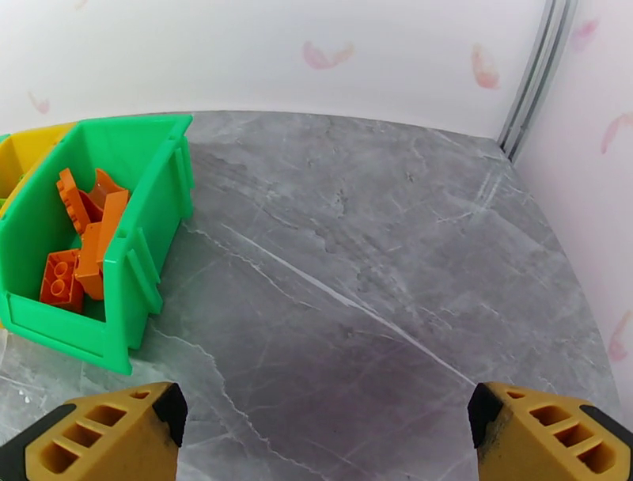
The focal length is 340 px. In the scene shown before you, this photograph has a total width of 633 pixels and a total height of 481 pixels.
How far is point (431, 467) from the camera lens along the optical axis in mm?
154

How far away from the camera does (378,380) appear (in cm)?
19.2

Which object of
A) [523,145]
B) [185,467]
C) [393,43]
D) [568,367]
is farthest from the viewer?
[523,145]

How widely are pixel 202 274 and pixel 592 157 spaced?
17.53 inches

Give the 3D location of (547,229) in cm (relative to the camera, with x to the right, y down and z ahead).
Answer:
(25.6, -1.5, 31.6)

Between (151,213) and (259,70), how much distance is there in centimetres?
28.7

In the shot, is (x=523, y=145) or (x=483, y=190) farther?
(x=523, y=145)

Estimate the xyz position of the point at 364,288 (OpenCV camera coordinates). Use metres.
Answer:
(0.029, 0.033, 0.237)

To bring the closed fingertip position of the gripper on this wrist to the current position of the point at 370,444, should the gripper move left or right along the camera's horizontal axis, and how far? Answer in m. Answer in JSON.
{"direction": "right", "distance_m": 0.024}

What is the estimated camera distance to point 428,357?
204 millimetres

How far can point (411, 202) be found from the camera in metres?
0.31

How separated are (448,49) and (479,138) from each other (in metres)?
0.14

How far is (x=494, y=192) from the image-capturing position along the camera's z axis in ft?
1.13

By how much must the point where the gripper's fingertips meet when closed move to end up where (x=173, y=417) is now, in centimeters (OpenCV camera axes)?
(-4.9, 0.6, -0.5)

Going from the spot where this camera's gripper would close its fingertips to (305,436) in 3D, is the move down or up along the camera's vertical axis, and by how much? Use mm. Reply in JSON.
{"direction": "down", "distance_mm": 60}

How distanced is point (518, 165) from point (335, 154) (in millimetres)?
305

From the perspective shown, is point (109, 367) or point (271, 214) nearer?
point (109, 367)

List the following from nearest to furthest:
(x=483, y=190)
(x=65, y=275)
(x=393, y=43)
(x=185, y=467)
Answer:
(x=185, y=467) → (x=65, y=275) → (x=483, y=190) → (x=393, y=43)

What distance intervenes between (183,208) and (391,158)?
0.23 m

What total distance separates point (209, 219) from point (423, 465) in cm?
24.2

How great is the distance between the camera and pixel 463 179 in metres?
0.35

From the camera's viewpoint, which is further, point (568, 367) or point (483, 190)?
point (483, 190)

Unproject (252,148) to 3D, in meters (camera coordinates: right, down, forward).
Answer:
(-0.077, -0.100, 0.338)

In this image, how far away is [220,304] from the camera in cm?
21.4

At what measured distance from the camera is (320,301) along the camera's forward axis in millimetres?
226

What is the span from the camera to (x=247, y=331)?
0.669ft

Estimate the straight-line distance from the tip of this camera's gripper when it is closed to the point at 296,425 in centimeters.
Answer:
9.7
